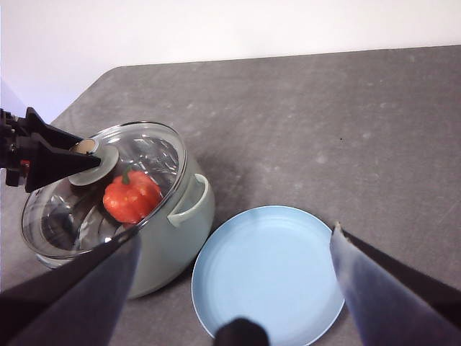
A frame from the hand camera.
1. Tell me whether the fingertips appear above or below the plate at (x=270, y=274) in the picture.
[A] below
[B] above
[B] above
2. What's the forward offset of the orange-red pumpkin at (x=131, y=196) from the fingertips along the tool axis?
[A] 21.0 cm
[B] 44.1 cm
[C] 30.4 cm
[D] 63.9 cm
[C] 30.4 cm
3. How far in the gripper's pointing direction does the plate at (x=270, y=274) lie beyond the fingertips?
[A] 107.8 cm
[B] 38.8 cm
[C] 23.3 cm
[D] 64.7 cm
[C] 23.3 cm
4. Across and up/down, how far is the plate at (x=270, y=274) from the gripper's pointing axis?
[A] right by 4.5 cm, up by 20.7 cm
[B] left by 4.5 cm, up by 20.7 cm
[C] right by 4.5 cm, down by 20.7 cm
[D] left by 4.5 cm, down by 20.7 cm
[C] right by 4.5 cm, down by 20.7 cm
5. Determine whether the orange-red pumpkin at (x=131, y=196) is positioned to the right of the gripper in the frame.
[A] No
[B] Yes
[A] No
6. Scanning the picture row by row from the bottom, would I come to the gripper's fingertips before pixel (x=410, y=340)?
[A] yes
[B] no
[B] no
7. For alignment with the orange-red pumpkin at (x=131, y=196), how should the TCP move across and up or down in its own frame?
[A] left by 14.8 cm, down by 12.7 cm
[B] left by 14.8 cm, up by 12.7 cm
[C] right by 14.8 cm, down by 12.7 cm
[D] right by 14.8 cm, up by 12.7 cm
[A] left by 14.8 cm, down by 12.7 cm
